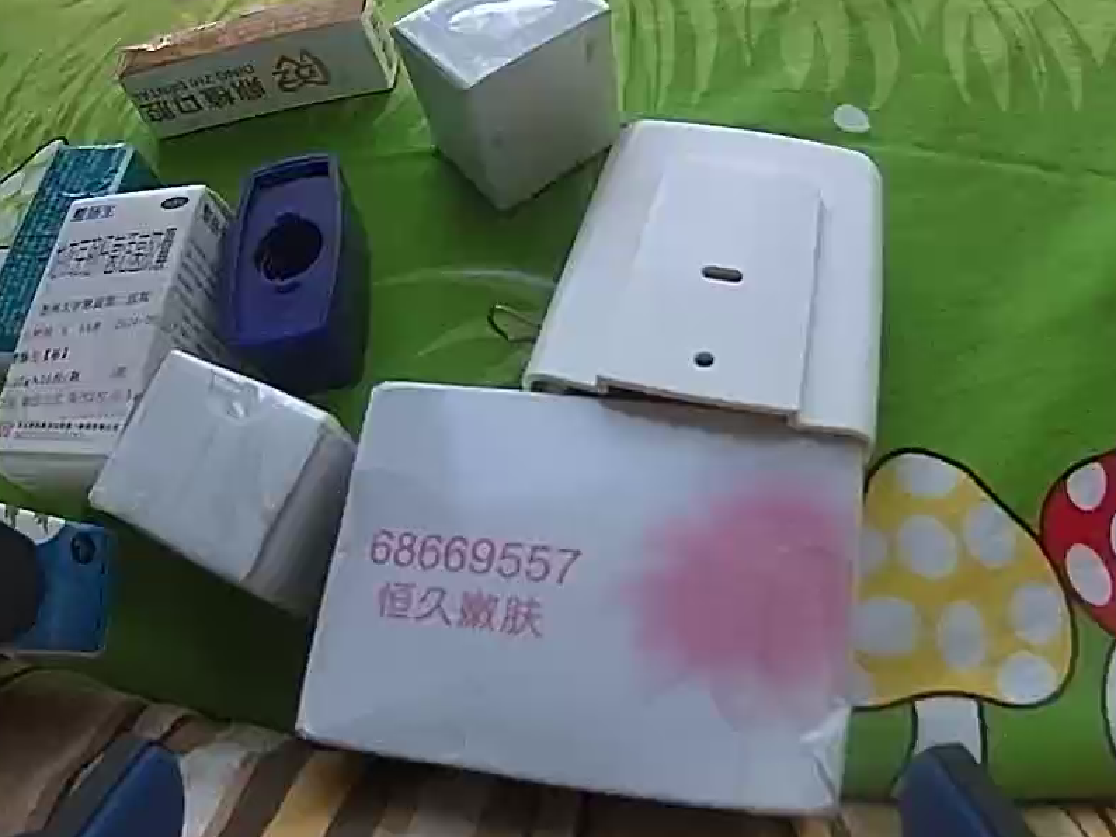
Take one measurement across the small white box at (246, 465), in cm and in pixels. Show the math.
Real size ≈ 3.3 cm
Opposite edges: (195, 562), (285, 394)
Size in pixels = √((285 - 195)² + (562 - 394)²) = 191 px
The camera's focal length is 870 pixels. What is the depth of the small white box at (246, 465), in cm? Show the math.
Depth = focal length × real size / size in pixels = 870 × 3.3 / 191 = 15.0 cm
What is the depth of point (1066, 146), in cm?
19.1
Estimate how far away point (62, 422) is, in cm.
15.8
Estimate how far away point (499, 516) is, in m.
0.14
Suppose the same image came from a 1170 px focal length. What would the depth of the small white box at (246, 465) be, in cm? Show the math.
Depth = focal length × real size / size in pixels = 1170 × 3.3 / 191 = 20.2 cm
